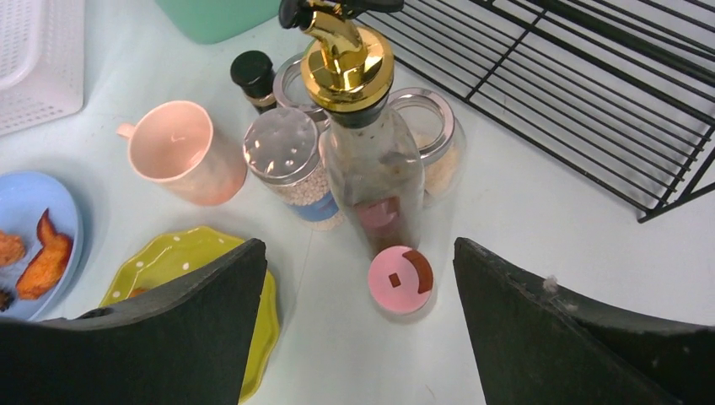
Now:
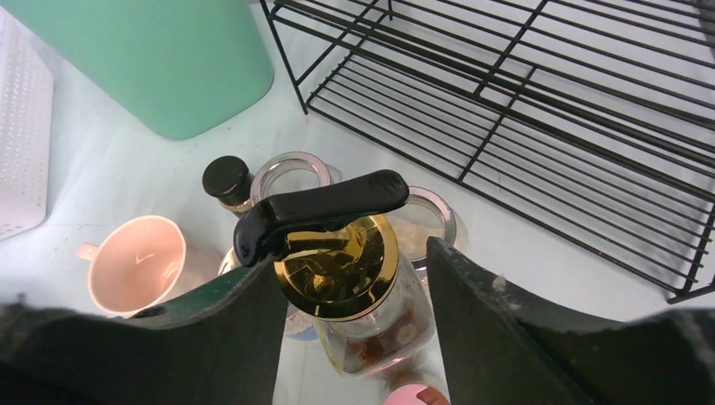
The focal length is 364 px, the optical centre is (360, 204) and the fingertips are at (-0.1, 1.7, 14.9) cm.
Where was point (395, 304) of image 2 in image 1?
[388, 137]
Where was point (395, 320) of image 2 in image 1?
[387, 152]
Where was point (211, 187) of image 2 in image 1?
[238, 76]
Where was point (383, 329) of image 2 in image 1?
[377, 155]
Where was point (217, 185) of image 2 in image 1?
[243, 74]
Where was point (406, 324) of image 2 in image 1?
[396, 162]
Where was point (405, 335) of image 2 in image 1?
[394, 172]
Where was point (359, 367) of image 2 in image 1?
[356, 203]
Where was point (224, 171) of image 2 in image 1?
[251, 63]
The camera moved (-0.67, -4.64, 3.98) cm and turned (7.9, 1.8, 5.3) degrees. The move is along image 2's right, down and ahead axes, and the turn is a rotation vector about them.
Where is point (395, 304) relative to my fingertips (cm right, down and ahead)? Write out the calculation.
Match in image 1: (388, 137)
Lens distortion: small
Corrected for the turn = (388, 137) rotated by (-7.9, -1.8, -5.3) degrees = (372, 186)
Disparity in y = 186 − 304 = -118 px
Pixels from centre = 186 − 204 = -18 px
Depth = (focal length × move down − pixels from centre × move ahead) ÷ disparity = (364 × (-4.64) − (-18) × 3.98) ÷ (-118) = (-1688.96 − (-71.64)) ÷ (-118) = -1617.32 ÷ (-118) = 13.7 cm
Right of the camera = (x − centre x) × depth ÷ focal length = (395 − 360) × 13.7 ÷ 364 = 1.3 cm
Down from the camera = (y − centre y) × depth ÷ focal length = (304 − 204) × 13.7 ÷ 364 = 3.8 cm
Offset = (right, down, depth) − fingertips = (1.3, 3.8, 13.7) − (-0.1, 1.7, 14.9) = (1.4, 2.1, -1.2) cm
Between the fingers? yes
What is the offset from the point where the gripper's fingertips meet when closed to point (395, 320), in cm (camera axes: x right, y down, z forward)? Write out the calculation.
Match in image 1: (387, 152)
Lens distortion: small
Corrected for the turn = (387, 152) rotated by (-7.9, -1.8, -5.3) degrees = (373, 201)
Disparity in y = 201 − 320 = -119 px
Pixels from centre = 201 − 204 = -3 px
Depth = (focal length × move down − pixels from centre × move ahead) ÷ disparity = (364 × (-4.64) − (-3) × 3.98) ÷ (-119) = (-1688.96 − (-11.94)) ÷ (-119) = -1677.02 ÷ (-119) = 14.1 cm
Right of the camera = (x − centre x) × depth ÷ focal length = (395 − 360) × 14.1 ÷ 364 = 1.4 cm
Down from the camera = (y − centre y) × depth ÷ focal length = (320 − 204) × 14.1 ÷ 364 = 4.5 cm
Offset = (right, down, depth) − fingertips = (1.4, 4.5, 14.1) − (-0.1, 1.7, 14.9) = (1.5, 2.8, -0.8) cm
Between the fingers? maybe
